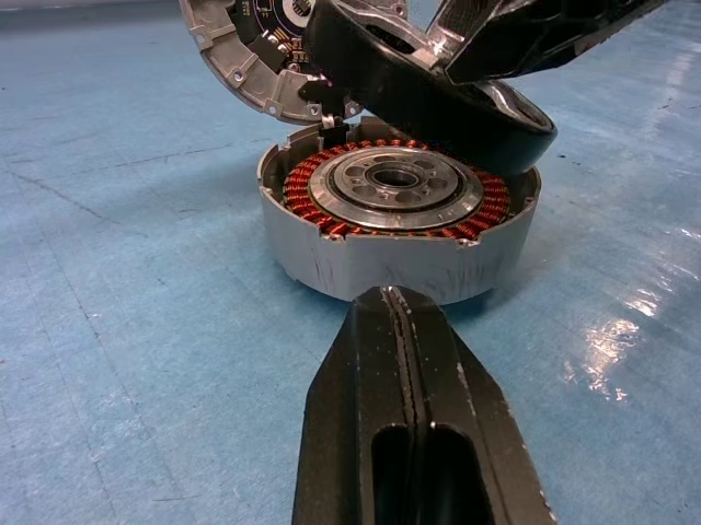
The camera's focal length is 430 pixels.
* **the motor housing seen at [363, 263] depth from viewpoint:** 12.0 centimeters.
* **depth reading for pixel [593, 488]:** 9.8 centimeters.
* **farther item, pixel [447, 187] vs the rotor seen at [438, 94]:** Pixel [447, 187].
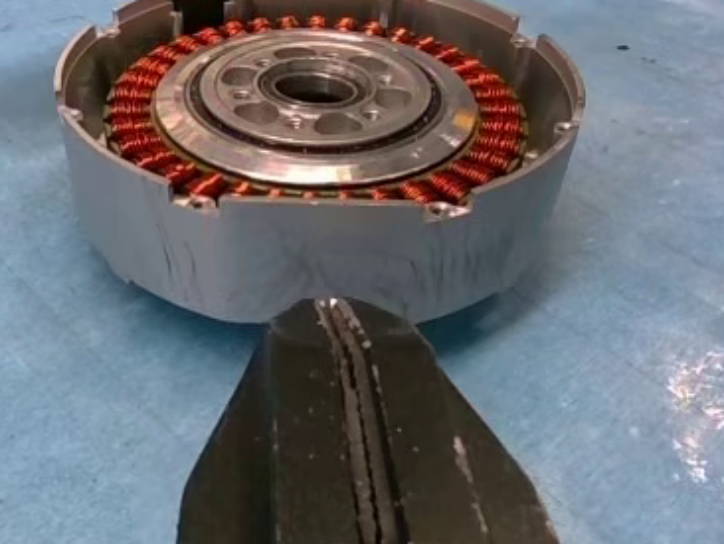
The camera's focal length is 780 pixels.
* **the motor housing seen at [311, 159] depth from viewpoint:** 13.0 centimeters.
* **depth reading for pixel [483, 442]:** 7.4 centimeters.
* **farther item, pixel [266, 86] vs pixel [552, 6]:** Pixel [552, 6].
